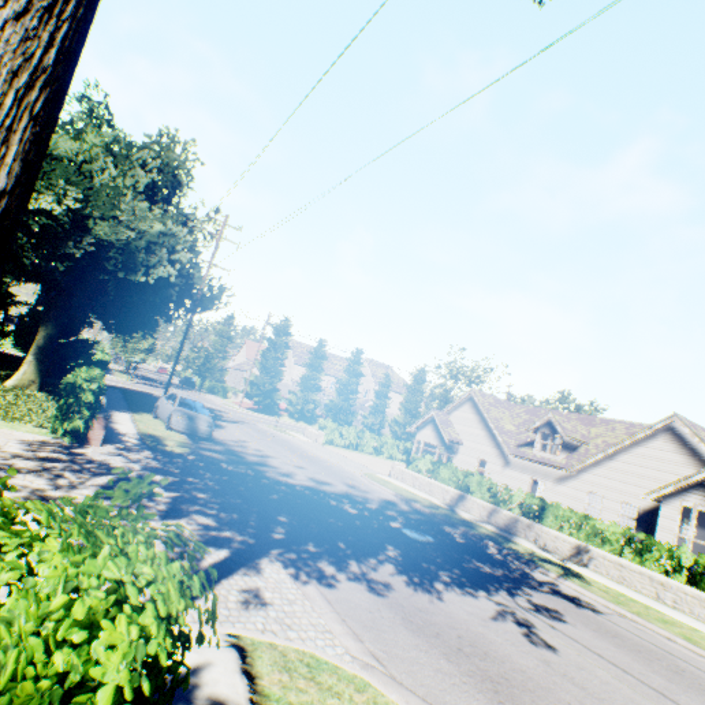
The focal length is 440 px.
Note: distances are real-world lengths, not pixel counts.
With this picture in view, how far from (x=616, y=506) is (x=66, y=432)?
2681cm

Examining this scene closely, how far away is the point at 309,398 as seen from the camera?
55.0m

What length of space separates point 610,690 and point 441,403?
5995 centimetres

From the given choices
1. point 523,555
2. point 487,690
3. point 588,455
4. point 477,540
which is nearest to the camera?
point 487,690

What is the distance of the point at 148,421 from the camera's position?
814 inches

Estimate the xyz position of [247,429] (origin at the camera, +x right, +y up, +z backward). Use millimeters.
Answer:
(-7210, -5423, -30542)

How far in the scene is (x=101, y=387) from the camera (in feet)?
45.6

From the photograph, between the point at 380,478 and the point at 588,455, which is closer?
the point at 380,478

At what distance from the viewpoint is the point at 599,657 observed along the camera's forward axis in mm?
7854

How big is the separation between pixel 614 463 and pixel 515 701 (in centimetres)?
2370

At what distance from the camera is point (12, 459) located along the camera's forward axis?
32.6ft

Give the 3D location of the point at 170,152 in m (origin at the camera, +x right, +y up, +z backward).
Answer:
(-9.92, 10.88, -24.27)

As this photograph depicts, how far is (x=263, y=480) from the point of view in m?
15.1

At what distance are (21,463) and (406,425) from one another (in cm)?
5565

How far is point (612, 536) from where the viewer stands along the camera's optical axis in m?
15.5

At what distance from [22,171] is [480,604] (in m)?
9.98

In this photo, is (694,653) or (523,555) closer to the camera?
(694,653)

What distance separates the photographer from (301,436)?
36.4 metres

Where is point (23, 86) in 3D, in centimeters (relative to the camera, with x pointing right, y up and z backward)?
(-167, 135, -229)

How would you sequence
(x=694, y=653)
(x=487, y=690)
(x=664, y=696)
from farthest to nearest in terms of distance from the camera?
1. (x=694, y=653)
2. (x=664, y=696)
3. (x=487, y=690)

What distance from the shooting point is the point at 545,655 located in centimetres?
733

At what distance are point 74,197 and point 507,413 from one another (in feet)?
106

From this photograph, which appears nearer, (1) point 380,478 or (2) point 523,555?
(2) point 523,555
